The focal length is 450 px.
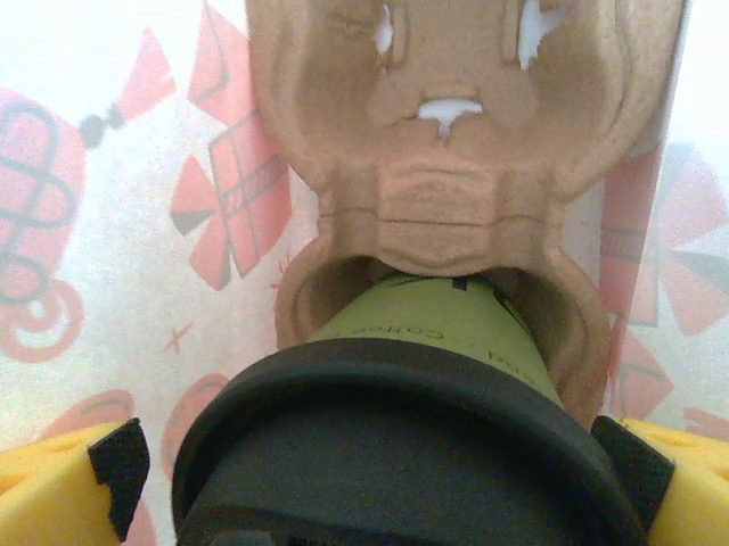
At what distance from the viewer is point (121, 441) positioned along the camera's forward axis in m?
0.085

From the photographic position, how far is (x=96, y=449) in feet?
0.255

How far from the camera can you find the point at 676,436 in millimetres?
80

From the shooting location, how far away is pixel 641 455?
76 millimetres

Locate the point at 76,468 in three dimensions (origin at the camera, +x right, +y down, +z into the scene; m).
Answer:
(-0.046, 0.032, 0.073)

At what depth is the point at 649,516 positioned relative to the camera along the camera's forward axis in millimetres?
74

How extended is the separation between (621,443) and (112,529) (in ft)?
0.314

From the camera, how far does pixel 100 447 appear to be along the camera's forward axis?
3.11 inches

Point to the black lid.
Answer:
(399, 456)

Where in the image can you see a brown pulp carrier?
[456, 126]

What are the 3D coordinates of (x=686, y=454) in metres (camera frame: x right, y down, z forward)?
(0.053, 0.029, 0.072)

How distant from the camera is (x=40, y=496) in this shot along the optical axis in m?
0.065

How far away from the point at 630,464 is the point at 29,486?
0.322 ft

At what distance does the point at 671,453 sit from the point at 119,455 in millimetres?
98

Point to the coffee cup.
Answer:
(444,324)

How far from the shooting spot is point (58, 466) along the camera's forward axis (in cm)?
7.0
